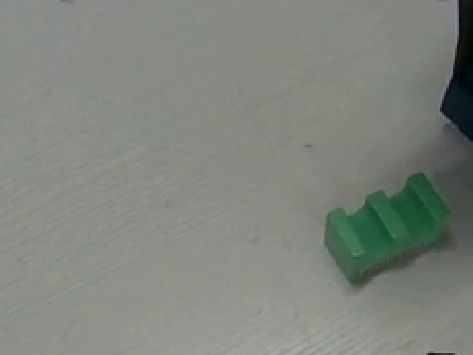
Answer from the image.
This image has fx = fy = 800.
Is the green notched wooden block at <386, 227> narrow enough for a parallel gripper with a 0.095m stroke? (Y/N) Answer: Y
If the camera stays put, does the green notched wooden block at <386, 227> need to go right or left to end up horizontally centred? Answer: left
